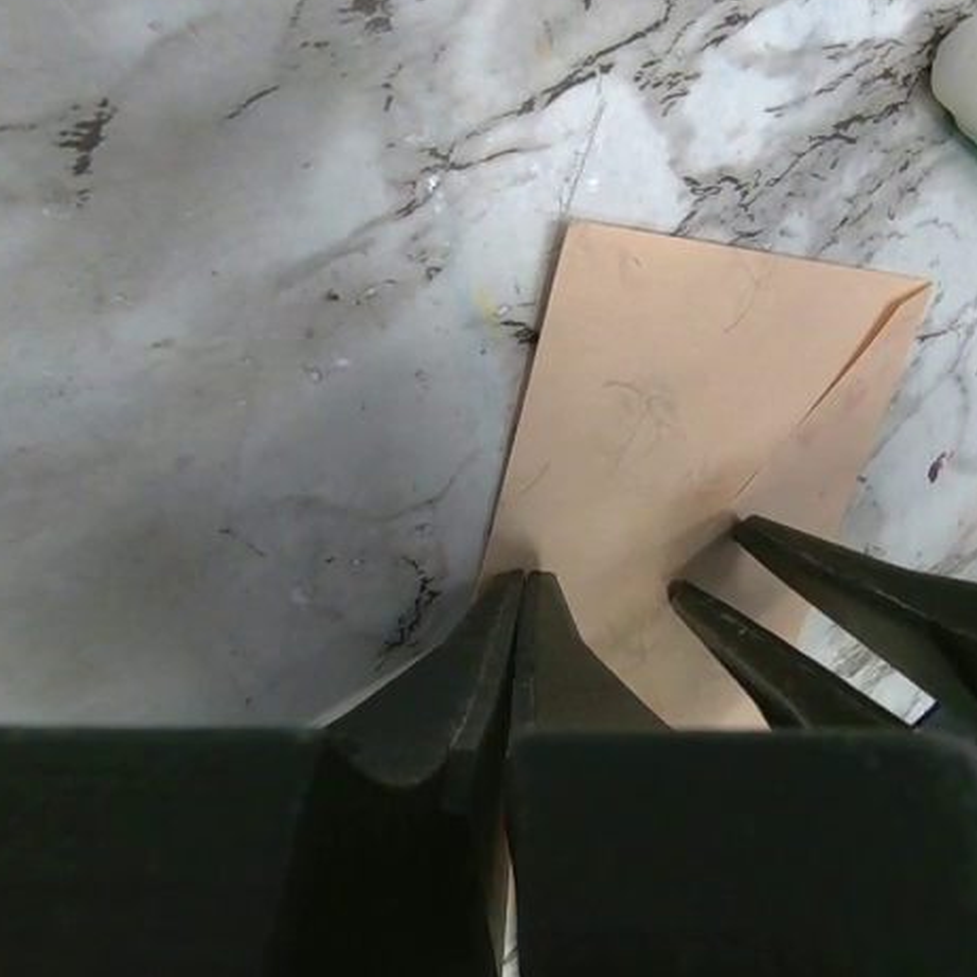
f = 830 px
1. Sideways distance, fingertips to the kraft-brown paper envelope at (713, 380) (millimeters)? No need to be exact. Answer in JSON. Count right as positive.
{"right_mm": 37}
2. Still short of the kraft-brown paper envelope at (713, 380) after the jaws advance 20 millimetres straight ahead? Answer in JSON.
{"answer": true}
